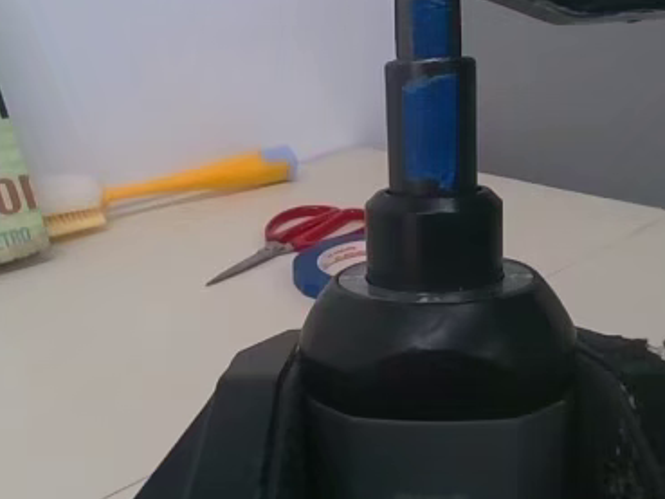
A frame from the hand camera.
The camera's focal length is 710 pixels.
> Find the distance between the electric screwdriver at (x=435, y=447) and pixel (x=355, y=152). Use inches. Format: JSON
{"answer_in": 27.1}
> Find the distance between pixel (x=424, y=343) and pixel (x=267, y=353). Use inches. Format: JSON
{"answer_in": 0.8}
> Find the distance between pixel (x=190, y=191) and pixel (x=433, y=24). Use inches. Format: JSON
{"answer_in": 22.2}
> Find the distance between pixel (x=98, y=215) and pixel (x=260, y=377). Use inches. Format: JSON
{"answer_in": 20.6}
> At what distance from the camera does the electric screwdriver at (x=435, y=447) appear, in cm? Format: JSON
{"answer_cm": 7.4}
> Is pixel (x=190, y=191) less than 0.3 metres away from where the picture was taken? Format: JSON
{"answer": false}
